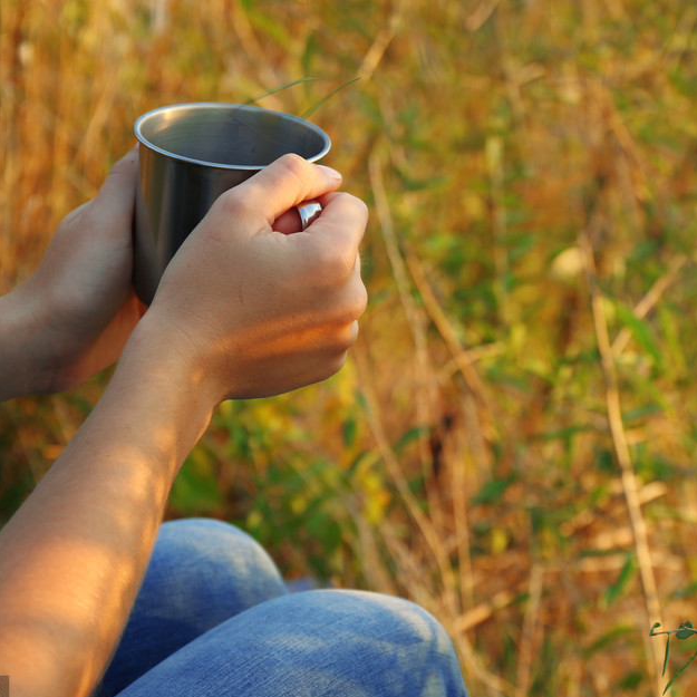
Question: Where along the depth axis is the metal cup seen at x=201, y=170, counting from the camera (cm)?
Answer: around 50.3 centimetres

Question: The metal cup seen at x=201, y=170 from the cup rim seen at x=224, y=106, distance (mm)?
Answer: around 60 millimetres

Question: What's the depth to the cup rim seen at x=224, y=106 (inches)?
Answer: around 21.8 inches

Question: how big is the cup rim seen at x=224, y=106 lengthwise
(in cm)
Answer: around 7.9 centimetres

